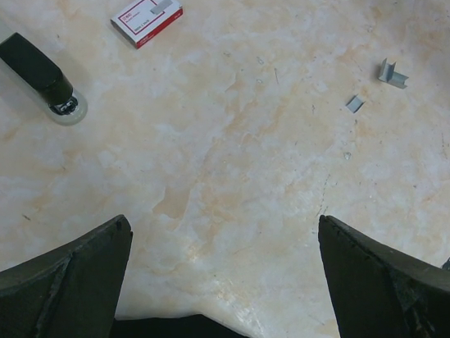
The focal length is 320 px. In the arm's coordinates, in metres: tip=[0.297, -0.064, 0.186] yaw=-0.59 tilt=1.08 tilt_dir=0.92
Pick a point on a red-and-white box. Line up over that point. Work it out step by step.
Red-and-white box: pixel (156, 10)
Going straight down, the gripper lands at: (207, 239)
Error right in the image ≈ -0.059 m
Error up in the image ≈ 0.239 m
Image right, in the arm's axes = (cos(yaw), sin(yaw)) = (cos(-0.59), sin(-0.59)) = (0.831, -0.556)
Image up, in the arm's axes = (-sin(yaw), cos(yaw)) = (0.556, 0.831)
Move = error right × image right + error up × image up = -0.059 × (0.831, -0.556) + 0.239 × (0.556, 0.831) = (0.084, 0.231) m
Target = tip + move = (0.297, -0.064) + (0.084, 0.231) = (0.381, 0.167) m
Distance to move = √(0.084² + 0.231²) = 0.246 m
Lined up to begin with (within 0.02 m)? 0.246 ≥ 0.02, so no
